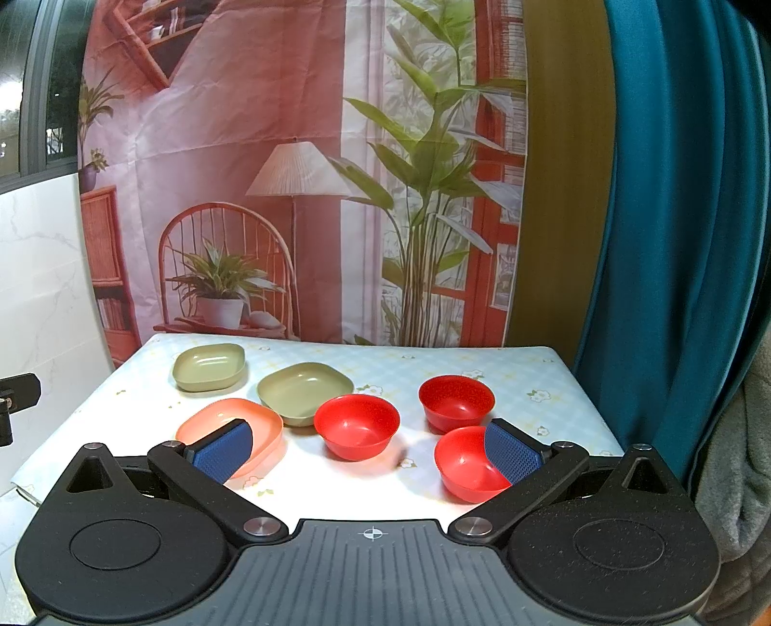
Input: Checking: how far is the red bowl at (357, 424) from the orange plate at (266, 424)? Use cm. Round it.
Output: 14 cm.
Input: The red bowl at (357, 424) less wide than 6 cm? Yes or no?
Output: No.
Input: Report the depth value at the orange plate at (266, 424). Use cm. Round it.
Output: 52 cm.
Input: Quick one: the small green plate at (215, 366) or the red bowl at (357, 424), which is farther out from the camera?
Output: The small green plate.
